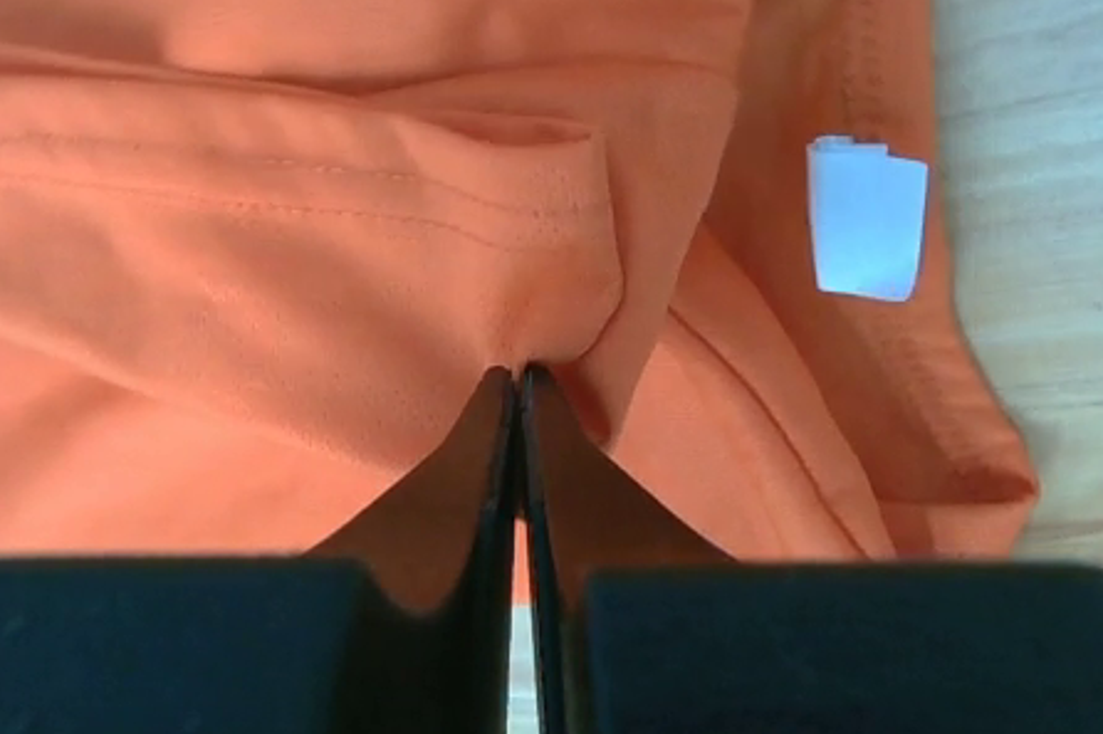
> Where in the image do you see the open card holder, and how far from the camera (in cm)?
I don't see any open card holder in this image.
